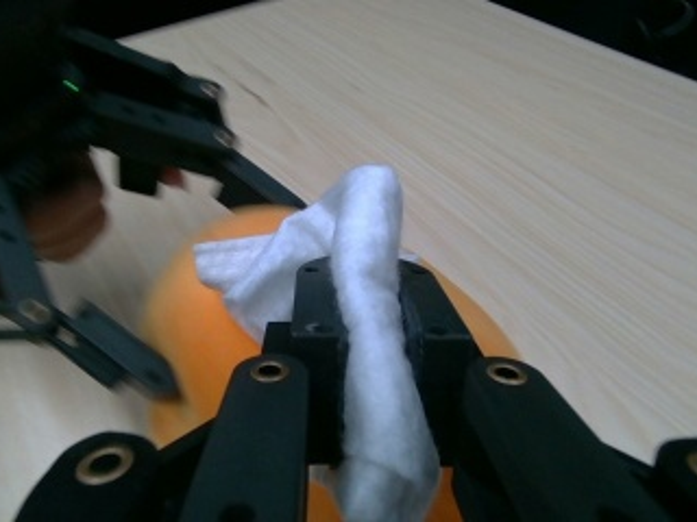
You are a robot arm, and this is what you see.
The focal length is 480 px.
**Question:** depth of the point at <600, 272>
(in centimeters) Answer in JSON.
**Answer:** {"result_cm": 28.7}

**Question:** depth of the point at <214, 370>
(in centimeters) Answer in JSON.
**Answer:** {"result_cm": 10.4}

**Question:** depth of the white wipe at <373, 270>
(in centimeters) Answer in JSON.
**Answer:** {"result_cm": 9.0}

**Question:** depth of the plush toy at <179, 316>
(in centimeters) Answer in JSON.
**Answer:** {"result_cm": 11.3}

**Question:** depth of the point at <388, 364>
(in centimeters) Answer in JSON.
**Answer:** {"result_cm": 7.9}

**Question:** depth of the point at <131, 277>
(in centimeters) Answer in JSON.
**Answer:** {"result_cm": 26.7}

